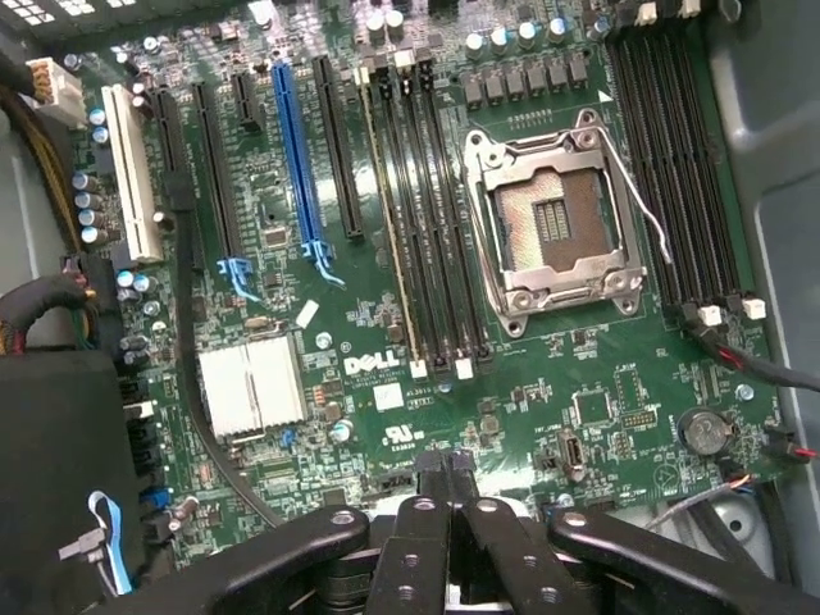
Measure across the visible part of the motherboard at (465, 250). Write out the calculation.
Real size ≈ 30.3 cm
Edge pixels: (118, 296), (738, 215)
Size in the image = √((738 − 118)² + (296 − 215)²) = 625 px
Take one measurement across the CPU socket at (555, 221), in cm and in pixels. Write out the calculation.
Real size ≈ 8.2 cm
Edge pixels: (539, 137), (572, 304)
Size in the image = √((572 − 539)² + (304 − 137)²) = 170 px
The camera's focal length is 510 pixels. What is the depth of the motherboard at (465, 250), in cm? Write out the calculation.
Depth = focal length × real size ÷ size in the image = 510 × 30.3 ÷ 625 = 24.7 cm
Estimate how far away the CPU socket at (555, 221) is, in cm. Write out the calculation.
Depth = focal length × real size ÷ size in the image = 510 × 8.2 ÷ 170 = 24.6 cm
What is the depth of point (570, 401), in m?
0.245
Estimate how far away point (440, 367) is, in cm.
23.1
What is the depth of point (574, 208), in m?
0.244
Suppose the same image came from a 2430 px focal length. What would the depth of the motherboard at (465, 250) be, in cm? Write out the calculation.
Depth = focal length × real size ÷ size in the image = 2430 × 30.3 ÷ 625 = 117.8 cm
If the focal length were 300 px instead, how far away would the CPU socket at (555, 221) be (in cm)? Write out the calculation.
Depth = focal length × real size ÷ size in the image = 300 × 8.2 ÷ 170 = 14.5 cm
